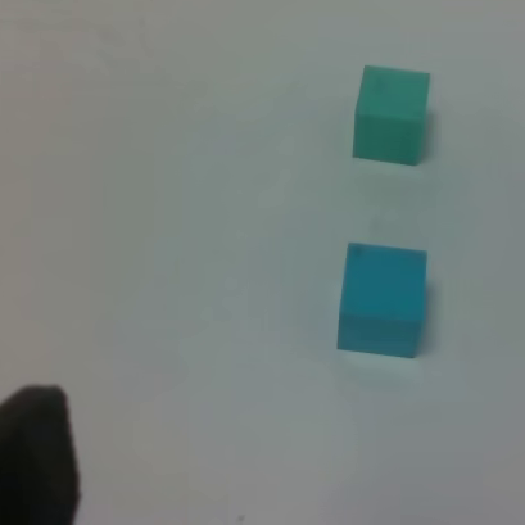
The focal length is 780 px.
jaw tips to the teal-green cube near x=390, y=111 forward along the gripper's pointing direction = 354 mm
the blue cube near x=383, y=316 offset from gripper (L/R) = right 35 mm
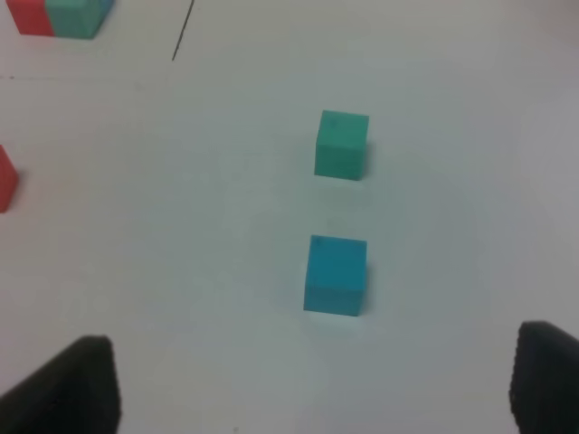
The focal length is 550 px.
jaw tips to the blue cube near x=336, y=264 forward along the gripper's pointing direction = 246 mm
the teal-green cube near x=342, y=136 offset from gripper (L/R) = right 52 mm
